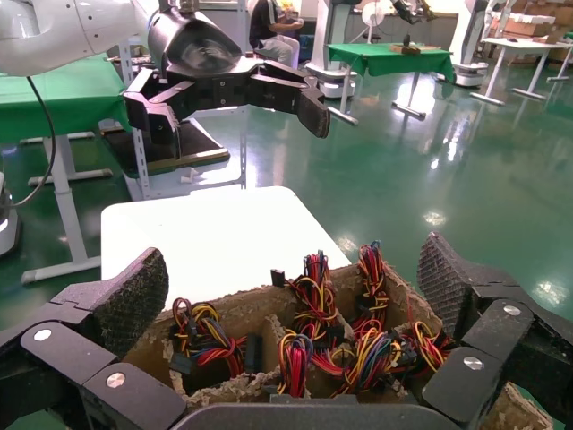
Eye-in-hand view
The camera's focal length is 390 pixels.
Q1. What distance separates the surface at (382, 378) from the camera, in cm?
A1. approx. 38.3 centimetres

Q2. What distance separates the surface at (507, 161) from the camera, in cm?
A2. approx. 292.3 centimetres

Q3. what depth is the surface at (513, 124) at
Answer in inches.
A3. approx. 140.5 inches

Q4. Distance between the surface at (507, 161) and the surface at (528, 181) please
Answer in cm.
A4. approx. 30.5 centimetres

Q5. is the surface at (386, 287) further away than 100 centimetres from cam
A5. no

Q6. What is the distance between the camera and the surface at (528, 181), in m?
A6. approx. 2.667 metres

